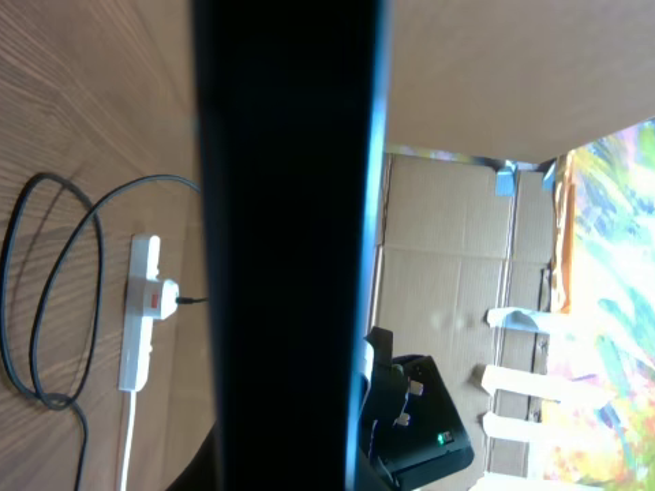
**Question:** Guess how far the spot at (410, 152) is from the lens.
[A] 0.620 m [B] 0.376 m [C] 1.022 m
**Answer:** C

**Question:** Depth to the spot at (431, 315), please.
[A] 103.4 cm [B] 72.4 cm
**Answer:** A

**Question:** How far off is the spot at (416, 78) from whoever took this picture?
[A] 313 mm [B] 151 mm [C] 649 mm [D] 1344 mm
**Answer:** C

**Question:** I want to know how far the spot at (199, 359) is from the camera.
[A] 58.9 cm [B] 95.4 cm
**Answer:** B

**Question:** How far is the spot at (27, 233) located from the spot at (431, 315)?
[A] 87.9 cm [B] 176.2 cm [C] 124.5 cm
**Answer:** A

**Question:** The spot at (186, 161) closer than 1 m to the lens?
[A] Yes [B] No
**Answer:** A

